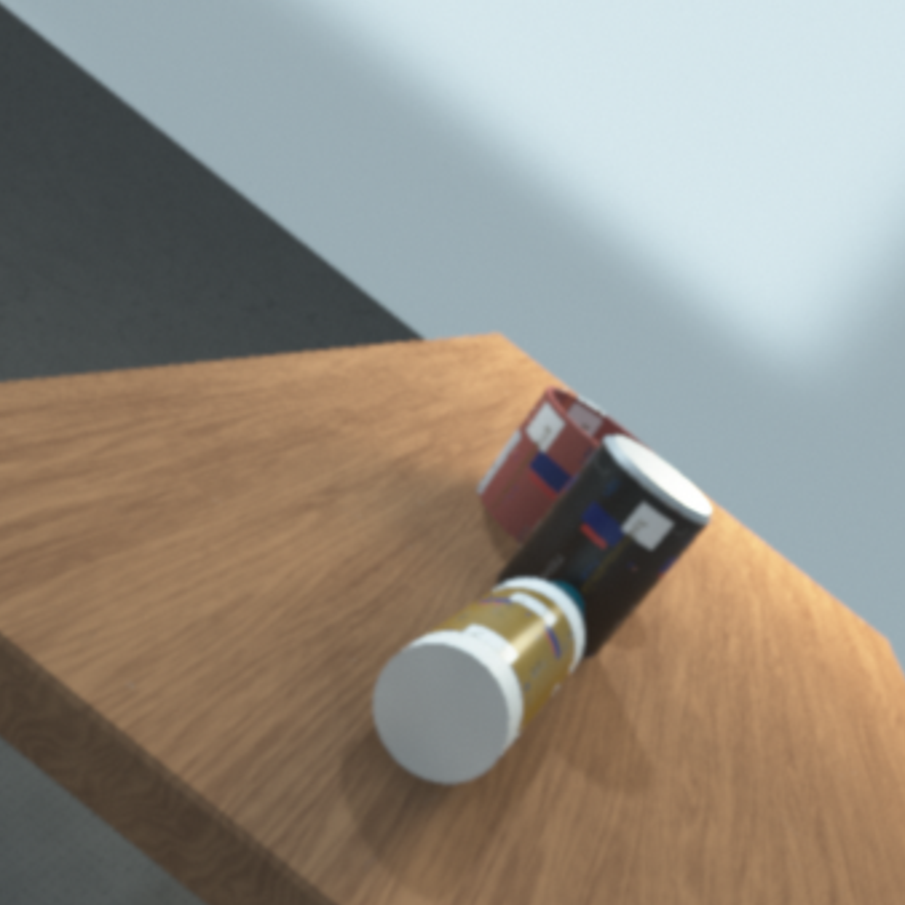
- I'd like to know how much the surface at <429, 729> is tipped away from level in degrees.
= 90
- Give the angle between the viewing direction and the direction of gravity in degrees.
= 74
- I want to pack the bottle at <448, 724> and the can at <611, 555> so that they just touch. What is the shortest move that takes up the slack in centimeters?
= 1
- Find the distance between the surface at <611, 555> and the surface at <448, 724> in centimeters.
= 18
